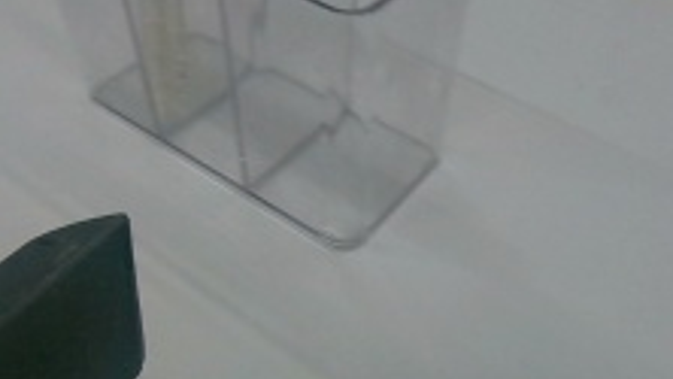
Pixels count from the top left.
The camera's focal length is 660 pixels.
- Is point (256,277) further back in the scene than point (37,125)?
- nope
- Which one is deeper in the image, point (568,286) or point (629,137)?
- Of point (629,137) and point (568,286), the one with the larger depth is point (629,137).
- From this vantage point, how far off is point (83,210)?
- The image puts point (83,210) at a depth of 22.6 cm.
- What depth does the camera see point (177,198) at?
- Point (177,198) appears at a camera distance of 23.2 cm.
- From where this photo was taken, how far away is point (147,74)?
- The camera sees point (147,74) at a depth of 22.2 cm.
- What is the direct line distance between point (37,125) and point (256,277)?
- A string stretched from point (37,125) to point (256,277) would measure 11.0 cm.
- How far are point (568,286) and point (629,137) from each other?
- The estimated distance from point (629,137) to point (568,286) is 8.3 cm.
